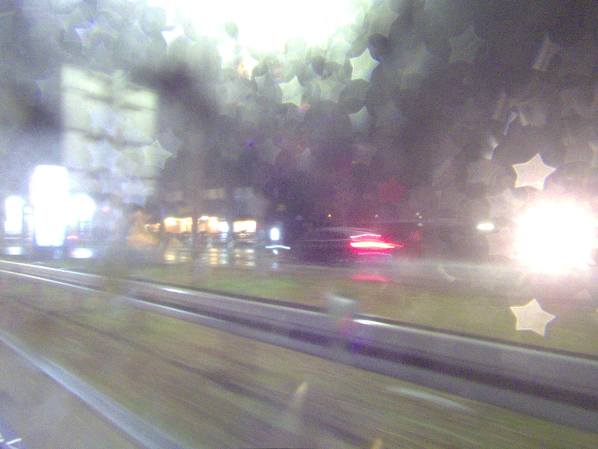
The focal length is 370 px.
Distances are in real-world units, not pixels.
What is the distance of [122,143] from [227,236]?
81.2 feet

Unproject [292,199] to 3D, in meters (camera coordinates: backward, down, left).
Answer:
(-42.47, -2.69, 0.73)

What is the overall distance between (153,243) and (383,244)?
876 inches

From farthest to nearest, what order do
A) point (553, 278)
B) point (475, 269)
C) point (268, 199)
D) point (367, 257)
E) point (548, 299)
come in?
point (268, 199), point (367, 257), point (475, 269), point (553, 278), point (548, 299)

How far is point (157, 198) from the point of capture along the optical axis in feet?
136

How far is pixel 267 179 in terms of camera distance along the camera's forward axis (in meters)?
36.6

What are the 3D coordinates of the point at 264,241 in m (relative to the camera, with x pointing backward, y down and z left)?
(-33.72, 1.53, 3.13)

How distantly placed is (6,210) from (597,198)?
10528cm

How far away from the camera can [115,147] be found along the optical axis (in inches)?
381

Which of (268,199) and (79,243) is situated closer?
(79,243)

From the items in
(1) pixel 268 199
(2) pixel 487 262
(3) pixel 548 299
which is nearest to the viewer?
(3) pixel 548 299

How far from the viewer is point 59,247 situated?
15.7m

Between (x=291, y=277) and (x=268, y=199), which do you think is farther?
(x=268, y=199)

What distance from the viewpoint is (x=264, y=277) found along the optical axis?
945cm

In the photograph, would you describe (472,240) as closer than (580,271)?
No

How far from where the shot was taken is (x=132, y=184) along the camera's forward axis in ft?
33.7

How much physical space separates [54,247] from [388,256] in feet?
45.5

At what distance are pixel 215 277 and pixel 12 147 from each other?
35029 millimetres

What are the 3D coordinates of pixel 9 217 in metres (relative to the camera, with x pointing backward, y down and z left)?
(-53.16, -1.02, 42.97)

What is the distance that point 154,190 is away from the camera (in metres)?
10.7

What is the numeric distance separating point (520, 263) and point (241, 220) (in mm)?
33943

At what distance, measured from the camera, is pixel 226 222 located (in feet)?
125

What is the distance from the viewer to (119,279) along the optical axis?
9.61 metres
